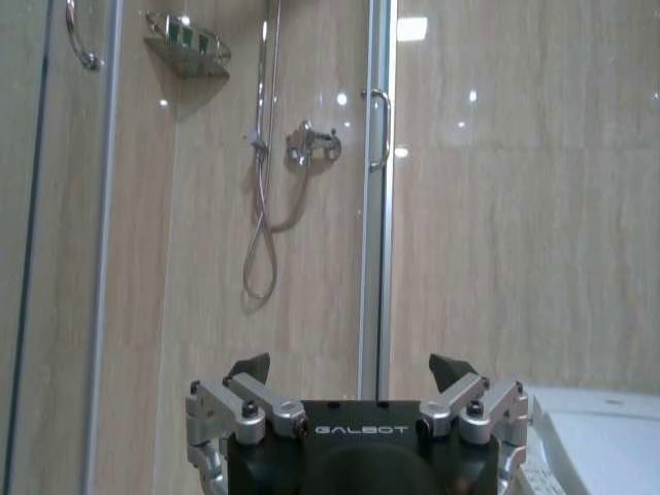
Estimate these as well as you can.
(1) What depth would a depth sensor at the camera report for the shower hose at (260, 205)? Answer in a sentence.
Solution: The shower hose at (260, 205) sits 1263mm from the camera.
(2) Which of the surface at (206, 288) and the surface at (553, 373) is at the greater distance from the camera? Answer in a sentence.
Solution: Of the surface at (206, 288) and the surface at (553, 373), the one farther from the camera is the surface at (206, 288).
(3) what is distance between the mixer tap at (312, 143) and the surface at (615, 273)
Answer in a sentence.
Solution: Between the mixer tap at (312, 143) and the surface at (615, 273), the distance is 1070mm.
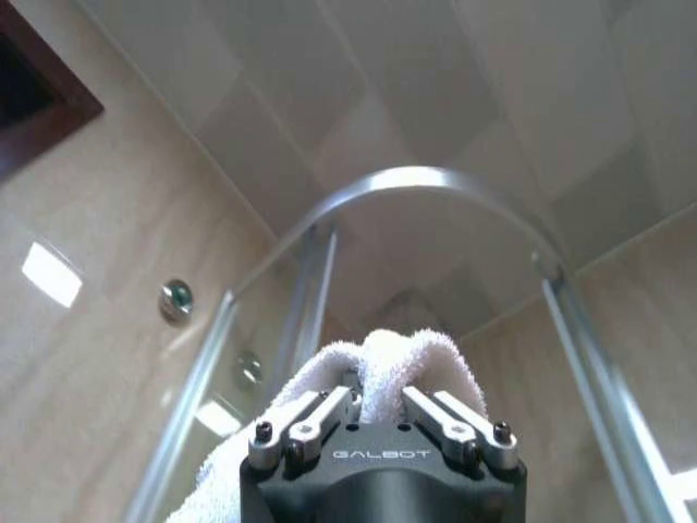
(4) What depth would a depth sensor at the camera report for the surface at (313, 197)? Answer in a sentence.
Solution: The surface at (313, 197) sits 1314mm from the camera.
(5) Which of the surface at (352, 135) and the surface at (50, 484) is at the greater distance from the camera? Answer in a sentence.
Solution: Of the surface at (352, 135) and the surface at (50, 484), the one farther from the camera is the surface at (352, 135).
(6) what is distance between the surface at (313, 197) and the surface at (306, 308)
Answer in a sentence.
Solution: Between the surface at (313, 197) and the surface at (306, 308), the distance is 636mm.
